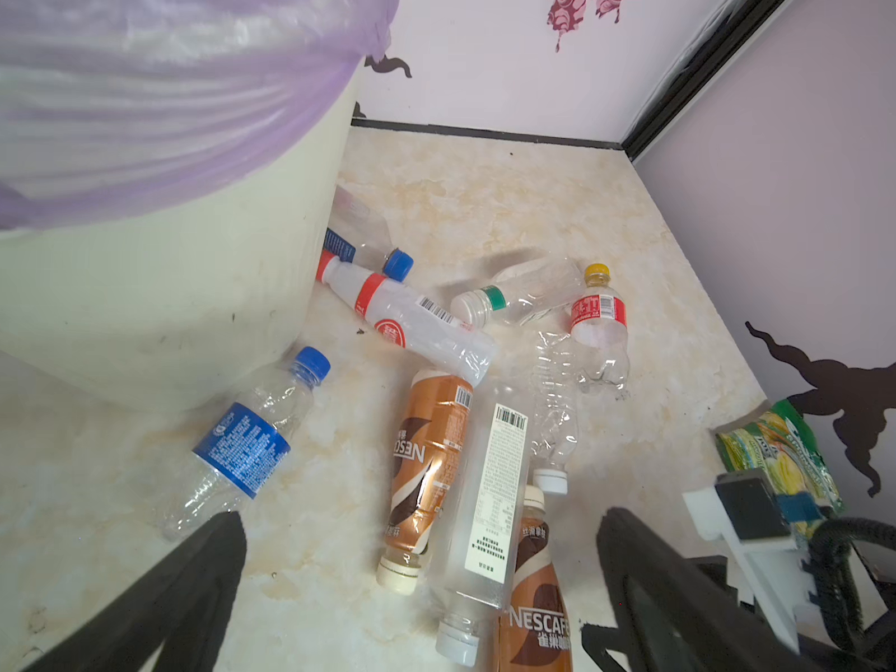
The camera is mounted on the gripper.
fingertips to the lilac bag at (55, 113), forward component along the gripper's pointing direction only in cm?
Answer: 3.2
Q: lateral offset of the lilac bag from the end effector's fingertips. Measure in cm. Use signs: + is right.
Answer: -7.9
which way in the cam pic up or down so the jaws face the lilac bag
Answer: up
